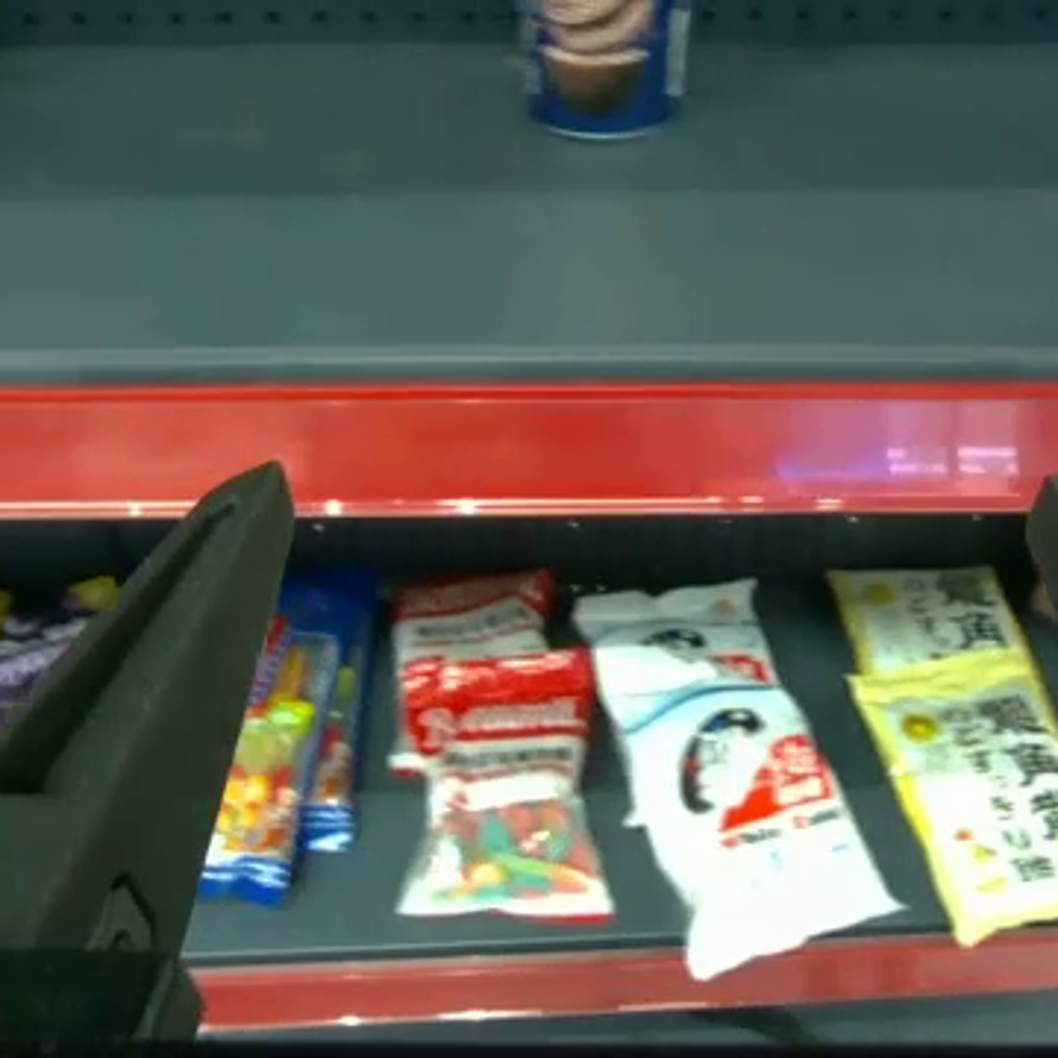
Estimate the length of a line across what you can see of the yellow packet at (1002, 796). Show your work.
Real span ≈ 17.5 cm
Edges: (944, 658), (1054, 918)
Span in the image = √((1054 − 944)² + (918 − 658)²) = 282 px
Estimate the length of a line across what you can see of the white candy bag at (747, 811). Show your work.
Real span ≈ 24.5 cm
Edges: (668, 595), (796, 943)
Span in the image = √((796 − 668)² + (943 − 595)²) = 371 px
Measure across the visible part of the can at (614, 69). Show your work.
Real span ≈ 6.2 cm
Edges: (527, 69), (683, 69)
Span in the image = 683 − 527 = 156 px
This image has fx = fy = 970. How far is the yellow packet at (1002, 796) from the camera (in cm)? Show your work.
Distance = focal length × real span / span in the image = 970 × 17.5 / 282 = 60.2 cm
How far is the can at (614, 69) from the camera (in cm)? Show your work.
Distance = focal length × real span / span in the image = 970 × 6.2 / 156 = 38.6 cm
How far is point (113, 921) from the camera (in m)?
0.078
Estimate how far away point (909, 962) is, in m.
0.553
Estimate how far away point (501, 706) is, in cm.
61.4
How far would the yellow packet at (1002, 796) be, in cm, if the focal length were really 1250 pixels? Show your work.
Distance = focal length × real span / span in the image = 1250 × 17.5 / 282 = 77.6 cm
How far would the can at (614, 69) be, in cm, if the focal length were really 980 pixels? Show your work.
Distance = focal length × real span / span in the image = 980 × 6.2 / 156 = 38.9 cm
